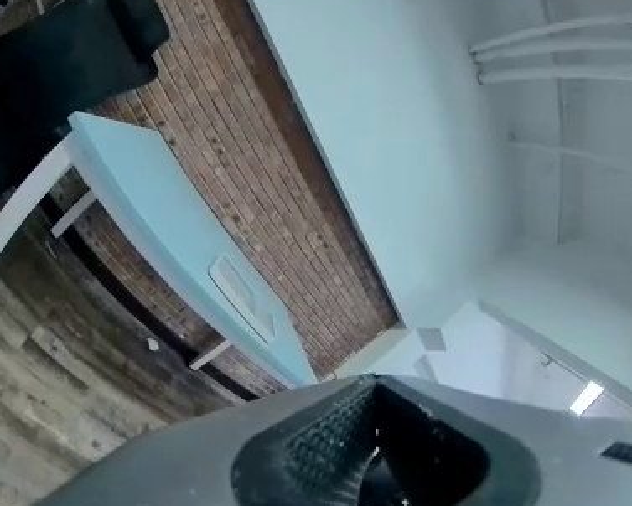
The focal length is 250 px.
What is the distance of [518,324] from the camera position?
5.501 ft

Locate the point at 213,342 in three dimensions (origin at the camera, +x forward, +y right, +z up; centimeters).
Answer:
(171.6, -72.1, -61.2)

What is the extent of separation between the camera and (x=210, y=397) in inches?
64.45

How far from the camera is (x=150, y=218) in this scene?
2.055 feet

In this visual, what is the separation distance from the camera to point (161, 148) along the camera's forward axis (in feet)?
3.646

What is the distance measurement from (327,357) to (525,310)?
5.931 feet

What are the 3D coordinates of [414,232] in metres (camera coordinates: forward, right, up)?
(1.782, 0.732, 0.158)

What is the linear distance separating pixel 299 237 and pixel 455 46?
1.771m

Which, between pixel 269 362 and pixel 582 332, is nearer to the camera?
pixel 269 362

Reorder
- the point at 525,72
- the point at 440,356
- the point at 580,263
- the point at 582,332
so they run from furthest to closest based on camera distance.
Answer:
the point at 440,356, the point at 580,263, the point at 582,332, the point at 525,72

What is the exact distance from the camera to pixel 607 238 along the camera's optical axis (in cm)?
145.0

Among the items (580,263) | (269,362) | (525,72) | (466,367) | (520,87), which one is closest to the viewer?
(269,362)

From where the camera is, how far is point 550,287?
5.509 feet

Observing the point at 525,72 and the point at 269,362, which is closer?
the point at 269,362

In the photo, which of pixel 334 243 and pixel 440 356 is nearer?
pixel 334 243

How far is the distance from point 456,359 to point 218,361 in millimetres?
2600

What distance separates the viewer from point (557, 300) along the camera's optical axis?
156.1 centimetres

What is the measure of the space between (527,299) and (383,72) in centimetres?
219.5

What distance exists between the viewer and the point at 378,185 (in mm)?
1547

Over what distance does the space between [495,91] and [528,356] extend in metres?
4.036

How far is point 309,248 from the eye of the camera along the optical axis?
1.716 metres

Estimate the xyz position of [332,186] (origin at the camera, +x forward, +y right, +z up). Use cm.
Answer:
(161.0, 10.0, 42.8)

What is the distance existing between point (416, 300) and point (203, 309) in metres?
1.809
